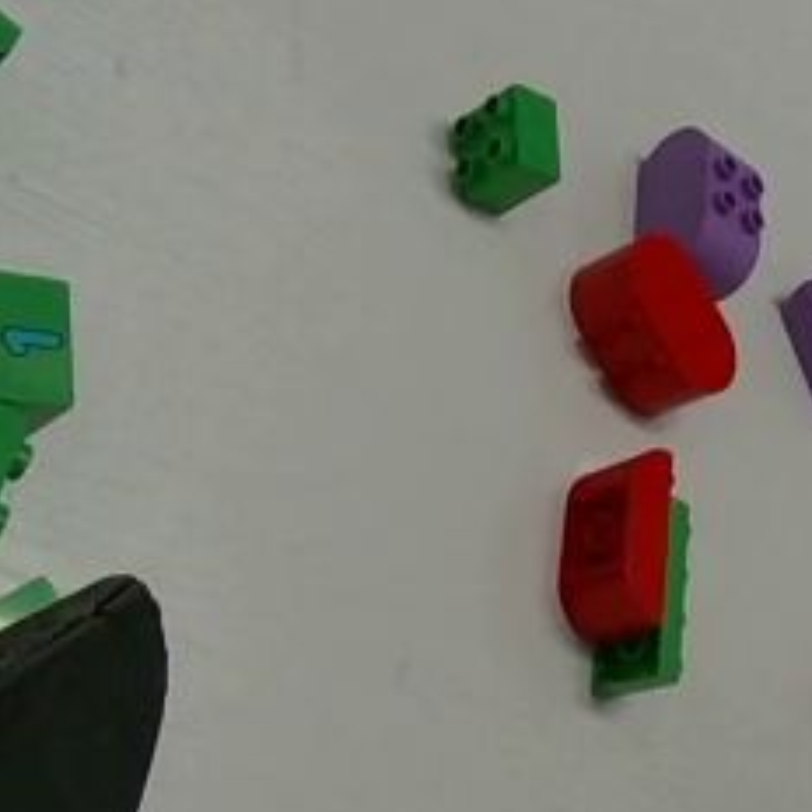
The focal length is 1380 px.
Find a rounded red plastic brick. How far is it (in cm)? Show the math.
Pixel: (663, 348)
Edges: (615, 253), (688, 400)
Apparent span = sqrt((688 - 615)^2 + (400 - 253)^2) = 164 px
True span ≈ 5.9 cm
Depth = focal length * true span / apparent span = 1380 * 5.9 / 164 = 49.6 cm
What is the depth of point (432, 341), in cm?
44.8
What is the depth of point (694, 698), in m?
0.49
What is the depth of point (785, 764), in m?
0.52
